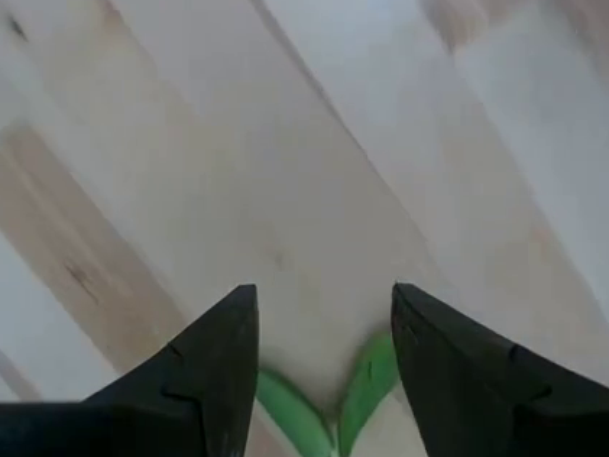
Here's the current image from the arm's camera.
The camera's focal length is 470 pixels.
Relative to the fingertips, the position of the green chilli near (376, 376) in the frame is lower.
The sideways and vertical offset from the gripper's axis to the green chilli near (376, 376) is 0.028 m to the right and 0.067 m down.
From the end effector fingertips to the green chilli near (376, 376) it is 0.093 m.
